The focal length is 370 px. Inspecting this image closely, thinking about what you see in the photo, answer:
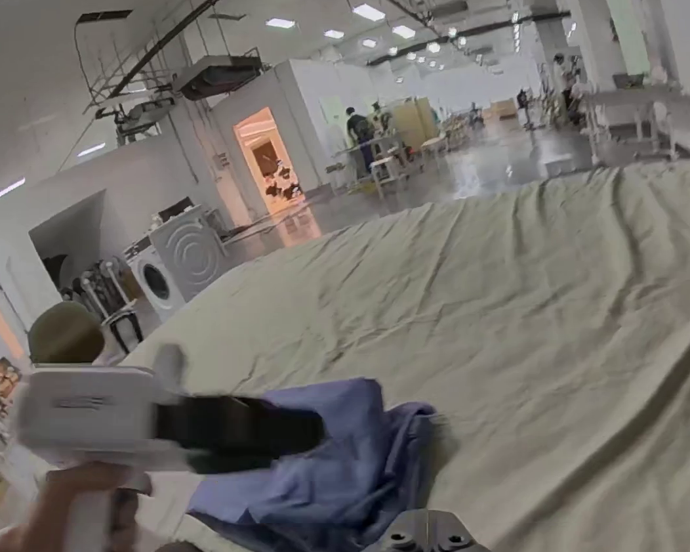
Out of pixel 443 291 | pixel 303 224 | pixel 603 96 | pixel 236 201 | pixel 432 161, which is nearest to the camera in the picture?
pixel 443 291

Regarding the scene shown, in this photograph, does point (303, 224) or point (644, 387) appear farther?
point (303, 224)

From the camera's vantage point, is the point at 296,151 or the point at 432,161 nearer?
the point at 432,161

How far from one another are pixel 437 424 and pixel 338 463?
0.106 m

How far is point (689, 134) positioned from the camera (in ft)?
7.391

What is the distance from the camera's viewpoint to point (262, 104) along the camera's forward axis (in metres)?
7.406

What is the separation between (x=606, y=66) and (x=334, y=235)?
17.831ft

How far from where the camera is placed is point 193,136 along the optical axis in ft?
24.515

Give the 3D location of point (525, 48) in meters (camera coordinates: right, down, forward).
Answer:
(3.184, -4.717, 6.036)

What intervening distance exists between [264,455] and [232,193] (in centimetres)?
843.2

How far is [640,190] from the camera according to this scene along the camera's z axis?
686 mm

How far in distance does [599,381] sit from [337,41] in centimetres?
882.1

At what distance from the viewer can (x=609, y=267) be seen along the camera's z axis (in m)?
0.449

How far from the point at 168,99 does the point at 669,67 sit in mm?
8387

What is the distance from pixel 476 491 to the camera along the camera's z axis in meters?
0.242

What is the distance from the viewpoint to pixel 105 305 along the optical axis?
6229 millimetres

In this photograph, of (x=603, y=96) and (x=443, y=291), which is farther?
(x=603, y=96)

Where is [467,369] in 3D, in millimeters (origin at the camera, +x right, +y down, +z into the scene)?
(135, 102, 386)

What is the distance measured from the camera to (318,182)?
300.69 inches

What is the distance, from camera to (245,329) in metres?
0.812

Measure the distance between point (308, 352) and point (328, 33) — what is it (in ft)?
27.945

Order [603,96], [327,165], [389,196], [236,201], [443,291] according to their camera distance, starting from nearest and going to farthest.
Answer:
[443,291], [603,96], [389,196], [327,165], [236,201]

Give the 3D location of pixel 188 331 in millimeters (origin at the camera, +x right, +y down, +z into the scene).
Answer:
(-467, 142, 1050)
